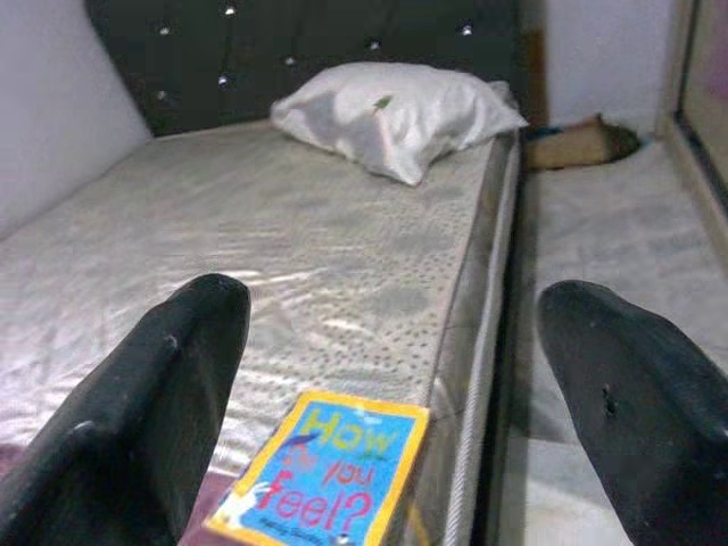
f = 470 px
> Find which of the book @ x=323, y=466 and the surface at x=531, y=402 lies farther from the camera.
the surface at x=531, y=402
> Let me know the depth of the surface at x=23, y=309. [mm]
905 mm
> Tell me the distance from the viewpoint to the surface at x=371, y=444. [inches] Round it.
17 in
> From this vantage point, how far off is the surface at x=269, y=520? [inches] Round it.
15 in
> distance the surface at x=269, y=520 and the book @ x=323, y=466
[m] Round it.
0.06 m
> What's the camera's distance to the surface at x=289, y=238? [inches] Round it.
33 in
